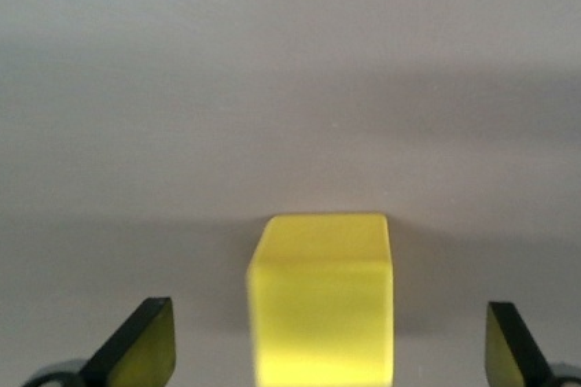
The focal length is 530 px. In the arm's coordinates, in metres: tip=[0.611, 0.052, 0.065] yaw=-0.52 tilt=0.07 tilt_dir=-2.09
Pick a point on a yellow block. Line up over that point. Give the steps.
Yellow block: at (319, 273)
Spot straight below the gripper: (338, 281)
Error right in the image ~ -0.007 m
Error up in the image ~ 0.003 m
Image right, in the arm's axes = (cos(yaw), sin(yaw)) = (cos(-0.52), sin(-0.52)) = (0.868, -0.497)
Image up, in the arm's axes = (-sin(yaw), cos(yaw)) = (0.497, 0.868)
Move = error right * image right + error up * image up = -0.007 * (0.868, -0.497) + 0.003 * (0.497, 0.868) = (-0.005, 0.006) m
Goal = tip + move = (0.611, 0.052) + (-0.005, 0.006) = (0.606, 0.058) m
Distance to move = sqrt((-0.005)**2 + 0.006**2) = 0.008 m
Lined up before the move (within 0.02 m)? 0.008 < 0.02, so yes
